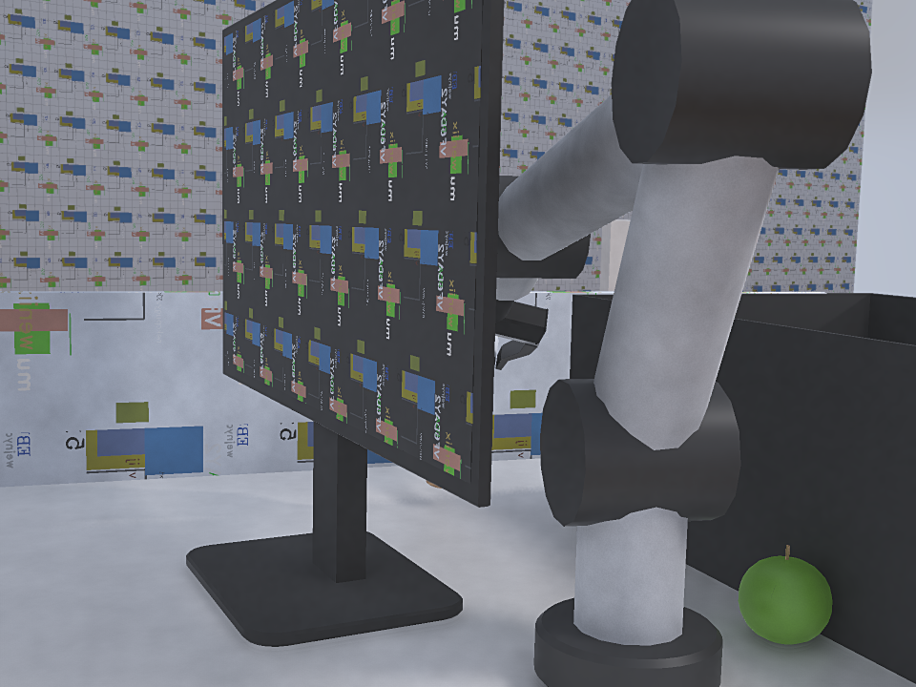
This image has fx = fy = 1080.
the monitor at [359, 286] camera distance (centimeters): 75
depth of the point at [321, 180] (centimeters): 81
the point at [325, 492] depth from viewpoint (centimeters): 86
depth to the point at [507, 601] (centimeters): 84
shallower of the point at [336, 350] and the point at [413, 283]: point at [413, 283]
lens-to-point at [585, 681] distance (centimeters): 65
